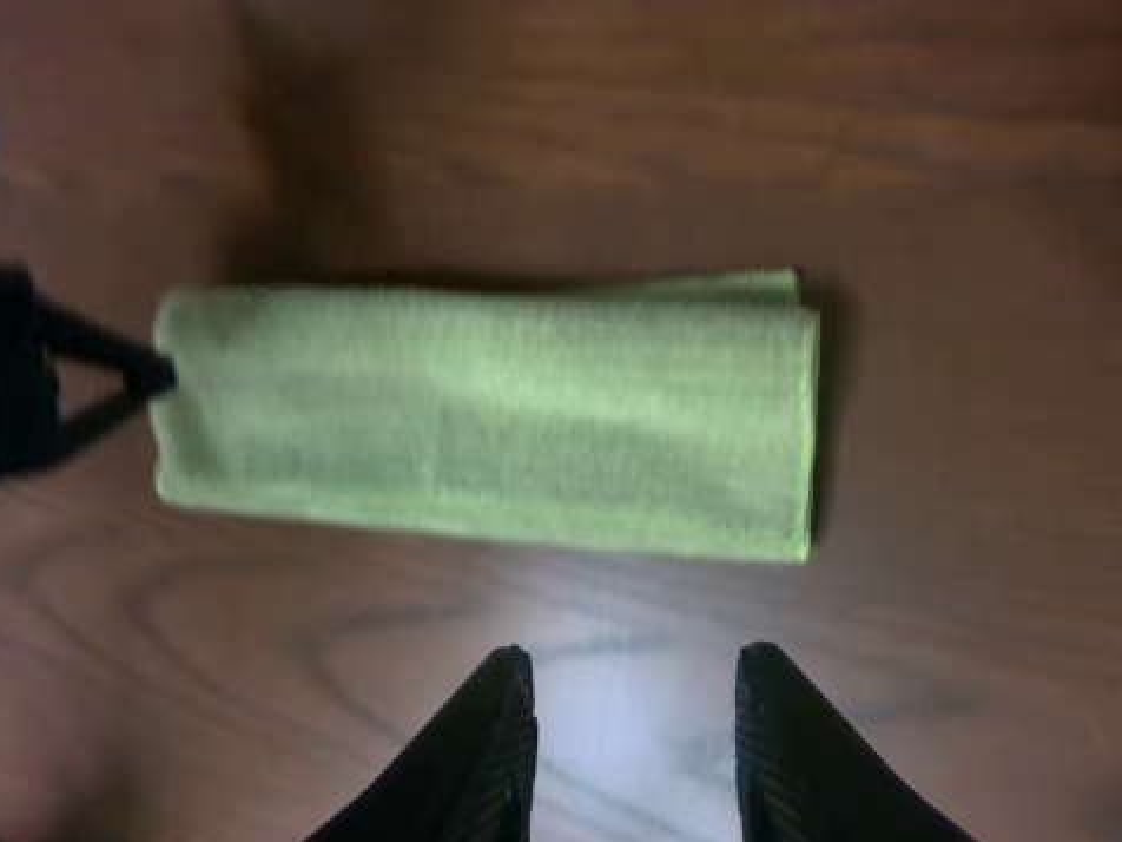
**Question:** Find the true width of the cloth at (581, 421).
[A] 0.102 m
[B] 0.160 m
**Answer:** [A]

